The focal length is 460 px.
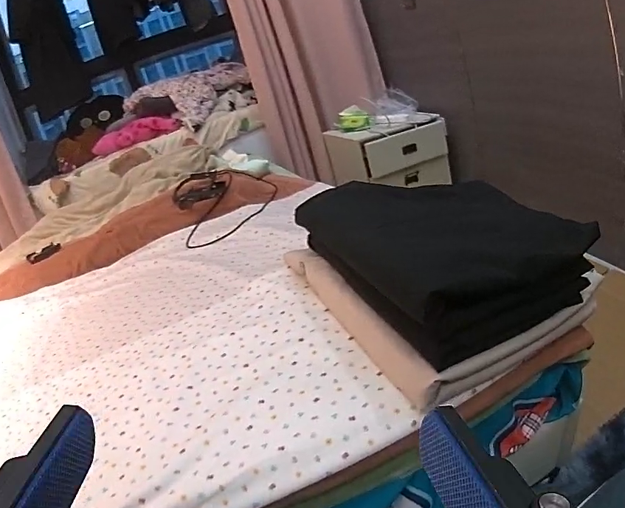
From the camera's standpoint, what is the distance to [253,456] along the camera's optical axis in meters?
0.461

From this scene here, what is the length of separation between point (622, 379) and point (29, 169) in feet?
7.403

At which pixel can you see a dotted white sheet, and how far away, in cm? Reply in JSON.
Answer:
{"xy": [153, 348], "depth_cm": 69.9}

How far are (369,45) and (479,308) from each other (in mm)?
2147

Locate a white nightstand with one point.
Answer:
(396, 150)

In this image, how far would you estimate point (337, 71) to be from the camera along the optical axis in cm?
221.6

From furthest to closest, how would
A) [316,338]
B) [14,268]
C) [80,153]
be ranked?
1. [80,153]
2. [14,268]
3. [316,338]

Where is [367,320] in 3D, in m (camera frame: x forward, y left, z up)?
(0.583, -0.070, -0.084)

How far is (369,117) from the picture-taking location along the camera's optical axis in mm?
2111

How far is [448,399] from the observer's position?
492mm

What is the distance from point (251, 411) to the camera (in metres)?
0.527

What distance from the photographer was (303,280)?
0.772 meters

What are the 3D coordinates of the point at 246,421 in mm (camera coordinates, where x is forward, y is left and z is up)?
(511, 74, -195)

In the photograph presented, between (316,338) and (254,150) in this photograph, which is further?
(254,150)

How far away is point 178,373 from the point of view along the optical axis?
2.057 ft

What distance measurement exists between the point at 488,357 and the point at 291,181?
3.151 feet

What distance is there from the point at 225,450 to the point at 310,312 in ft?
0.870

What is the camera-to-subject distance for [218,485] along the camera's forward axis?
0.434m

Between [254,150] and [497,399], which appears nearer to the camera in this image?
[497,399]
